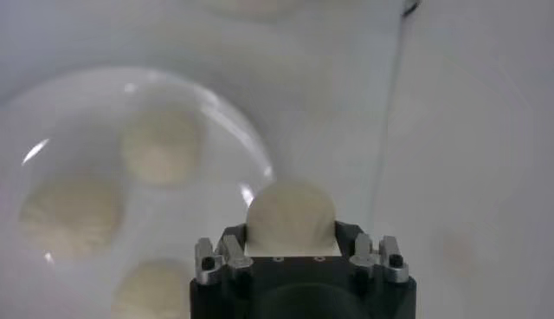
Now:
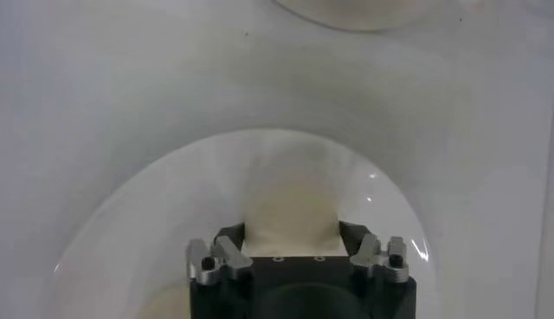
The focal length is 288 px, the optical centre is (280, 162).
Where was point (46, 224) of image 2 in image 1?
out of view
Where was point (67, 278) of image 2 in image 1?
out of view
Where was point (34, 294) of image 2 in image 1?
out of view
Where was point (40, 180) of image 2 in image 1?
out of view
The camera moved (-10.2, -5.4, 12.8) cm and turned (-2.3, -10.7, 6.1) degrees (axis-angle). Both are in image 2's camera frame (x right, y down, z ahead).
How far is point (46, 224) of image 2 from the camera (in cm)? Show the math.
In image 1: out of view, so can't triangulate
Depth by eye: about 20.0 cm
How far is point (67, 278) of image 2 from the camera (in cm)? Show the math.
In image 1: out of view, so can't triangulate
Depth by eye: about 19.6 cm
